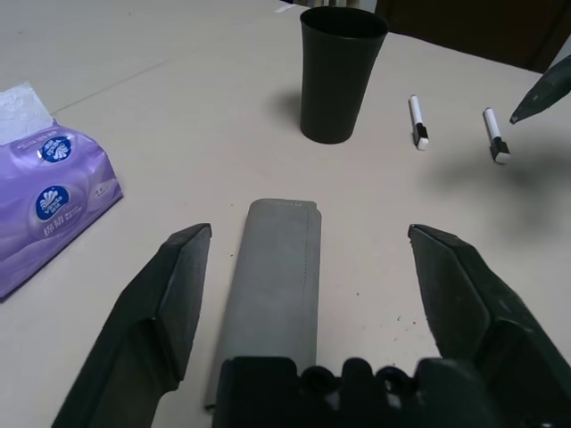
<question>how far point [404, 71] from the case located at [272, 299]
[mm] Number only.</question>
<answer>441</answer>
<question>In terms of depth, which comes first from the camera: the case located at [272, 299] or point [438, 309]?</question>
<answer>point [438, 309]</answer>
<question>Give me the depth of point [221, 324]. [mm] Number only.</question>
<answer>231</answer>
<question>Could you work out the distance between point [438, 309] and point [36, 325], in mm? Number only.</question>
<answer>245</answer>
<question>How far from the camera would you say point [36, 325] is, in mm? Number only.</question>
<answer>225</answer>
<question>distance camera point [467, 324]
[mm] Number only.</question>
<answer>85</answer>
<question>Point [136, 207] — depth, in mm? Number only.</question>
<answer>300</answer>
